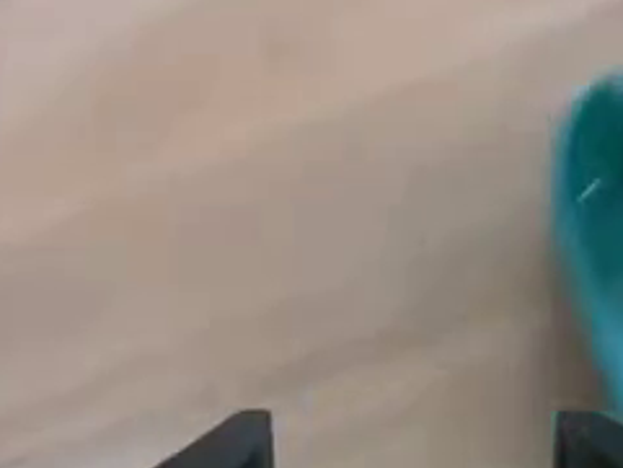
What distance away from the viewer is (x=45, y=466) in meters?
0.237

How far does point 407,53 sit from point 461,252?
0.058 m

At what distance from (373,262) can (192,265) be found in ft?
0.168

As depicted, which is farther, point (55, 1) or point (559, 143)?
point (55, 1)

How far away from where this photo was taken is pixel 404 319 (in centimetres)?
23.1

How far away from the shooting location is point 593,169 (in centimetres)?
22.5

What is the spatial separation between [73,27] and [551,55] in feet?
0.448

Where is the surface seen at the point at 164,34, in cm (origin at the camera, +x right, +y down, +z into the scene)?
(-4.2, -5.6, 24.7)

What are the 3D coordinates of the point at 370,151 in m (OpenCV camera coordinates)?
(0.017, -0.023, 0.237)

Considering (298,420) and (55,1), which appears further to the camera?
(55,1)

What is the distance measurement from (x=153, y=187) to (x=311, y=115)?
1.94 inches

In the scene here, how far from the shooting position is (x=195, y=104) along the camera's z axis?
244mm

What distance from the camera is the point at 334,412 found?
0.230 metres

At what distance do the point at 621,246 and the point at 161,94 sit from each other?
13.6 centimetres

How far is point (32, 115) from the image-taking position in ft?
0.816

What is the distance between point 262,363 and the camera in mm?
233

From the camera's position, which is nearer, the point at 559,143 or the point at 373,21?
the point at 559,143

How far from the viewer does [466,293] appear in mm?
230

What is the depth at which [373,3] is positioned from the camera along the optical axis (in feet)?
0.792

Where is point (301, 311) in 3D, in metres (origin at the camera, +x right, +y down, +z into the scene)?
(-0.003, 0.022, 0.234)

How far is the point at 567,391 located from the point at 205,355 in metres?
0.101
